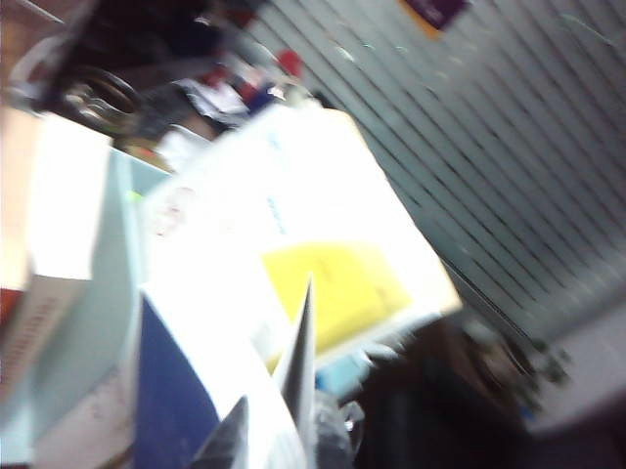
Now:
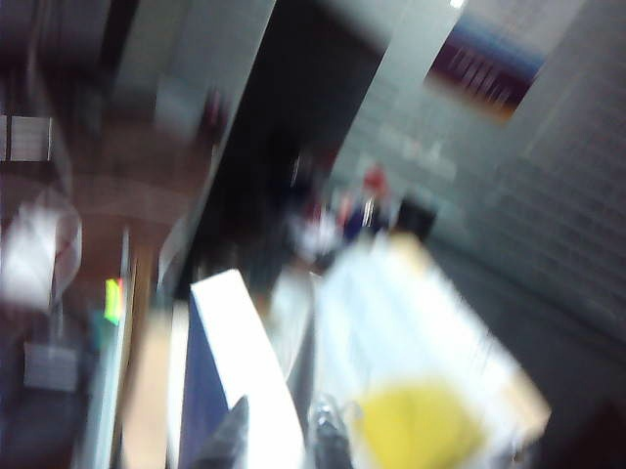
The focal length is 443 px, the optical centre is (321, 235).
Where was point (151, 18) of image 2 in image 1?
out of view
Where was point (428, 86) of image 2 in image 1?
out of view
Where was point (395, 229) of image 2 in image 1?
hidden
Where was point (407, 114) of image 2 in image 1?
[331, 3]
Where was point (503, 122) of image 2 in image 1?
[421, 41]
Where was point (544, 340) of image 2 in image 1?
hidden
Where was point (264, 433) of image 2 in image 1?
on the gripper
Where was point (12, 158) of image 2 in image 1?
out of view
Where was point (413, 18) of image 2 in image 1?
out of view
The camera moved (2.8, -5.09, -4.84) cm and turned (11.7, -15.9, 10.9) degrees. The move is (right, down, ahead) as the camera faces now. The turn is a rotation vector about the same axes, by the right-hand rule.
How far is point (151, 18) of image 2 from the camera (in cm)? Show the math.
Same point in image 1: out of view, so can't triangulate
Estimated depth ≈ 162.3 cm
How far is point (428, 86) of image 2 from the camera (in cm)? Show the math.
Same point in image 1: out of view, so can't triangulate
Estimated depth ≈ 145.9 cm
